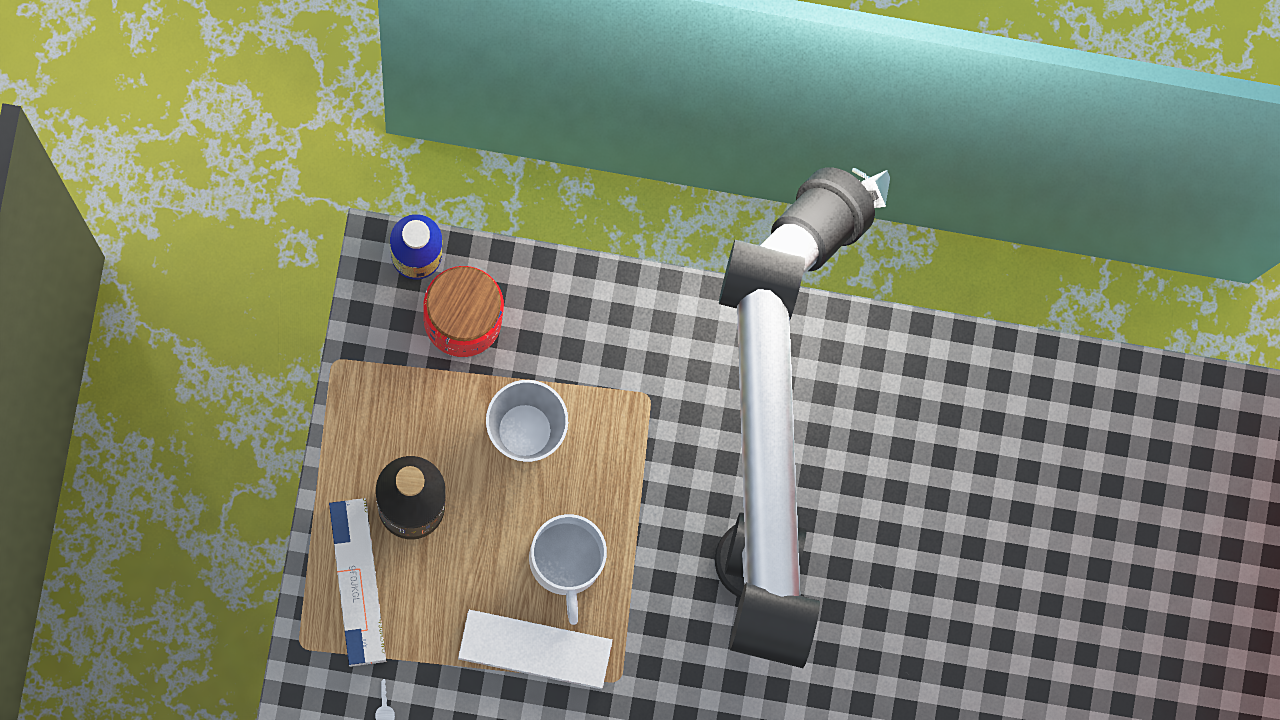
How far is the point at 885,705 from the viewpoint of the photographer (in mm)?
4114

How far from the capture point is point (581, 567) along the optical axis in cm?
411.0

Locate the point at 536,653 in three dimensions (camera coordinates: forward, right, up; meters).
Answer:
(4.065, -0.116, -0.329)

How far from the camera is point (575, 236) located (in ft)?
16.350

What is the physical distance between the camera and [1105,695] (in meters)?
4.130

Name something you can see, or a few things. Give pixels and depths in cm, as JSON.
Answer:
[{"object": "mug", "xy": [568, 557], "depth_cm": 411.0}, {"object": "bottle", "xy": [411, 497], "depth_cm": 384.8}]

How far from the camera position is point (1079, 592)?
4143 millimetres

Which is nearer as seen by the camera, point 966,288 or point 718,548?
point 718,548

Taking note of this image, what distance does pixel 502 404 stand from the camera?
4080 mm

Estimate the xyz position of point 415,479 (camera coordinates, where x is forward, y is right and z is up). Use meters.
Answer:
(3.814, -0.236, -0.126)

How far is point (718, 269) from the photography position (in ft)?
16.368

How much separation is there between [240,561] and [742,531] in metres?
1.148

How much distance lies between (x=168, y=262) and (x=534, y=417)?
991 millimetres

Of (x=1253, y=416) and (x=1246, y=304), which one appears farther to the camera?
(x=1246, y=304)

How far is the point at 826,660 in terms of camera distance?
13.506 feet

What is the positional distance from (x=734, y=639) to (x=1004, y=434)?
0.689 m

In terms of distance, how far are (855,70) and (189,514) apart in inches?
49.79

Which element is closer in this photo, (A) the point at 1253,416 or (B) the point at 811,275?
(A) the point at 1253,416
